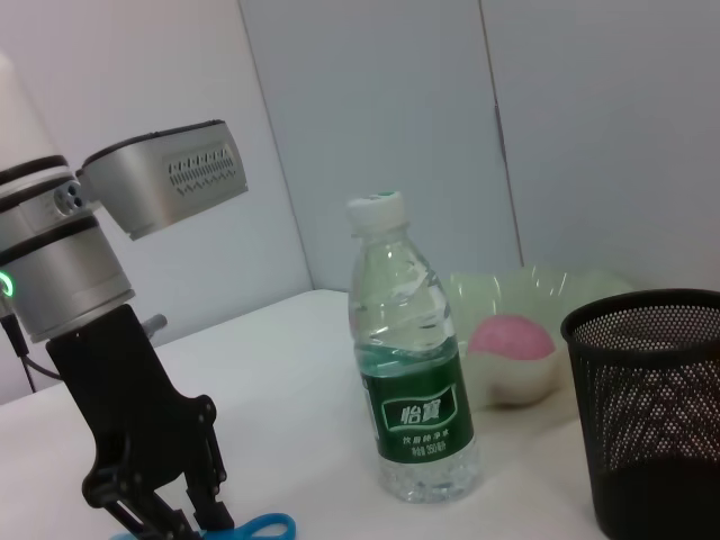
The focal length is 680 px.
<question>Find the distance between the pen holder seen at (653, 406) and the camera. I need it in centimeters.</question>
<answer>29.4 centimeters</answer>
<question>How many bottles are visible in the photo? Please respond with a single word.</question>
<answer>One</answer>
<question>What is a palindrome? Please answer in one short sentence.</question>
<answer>A palindrome is a word or phrase that reads the same forwards and backwards.</answer>
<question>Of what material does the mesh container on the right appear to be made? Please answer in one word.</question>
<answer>Metal</answer>
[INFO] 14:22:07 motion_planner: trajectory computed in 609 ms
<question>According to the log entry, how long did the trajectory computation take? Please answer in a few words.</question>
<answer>609 ms</answer>
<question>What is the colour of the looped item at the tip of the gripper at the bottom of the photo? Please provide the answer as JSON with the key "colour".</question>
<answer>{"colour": "blue"}</answer>
<question>Which is closest to the camera between the point at (259, 106) and the point at (86, 320)?</question>
<answer>the point at (86, 320)</answer>
<question>Given the bottle seen at (411, 394) and the point at (183, 376), return the one closer to the camera.</question>
<answer>the bottle seen at (411, 394)</answer>
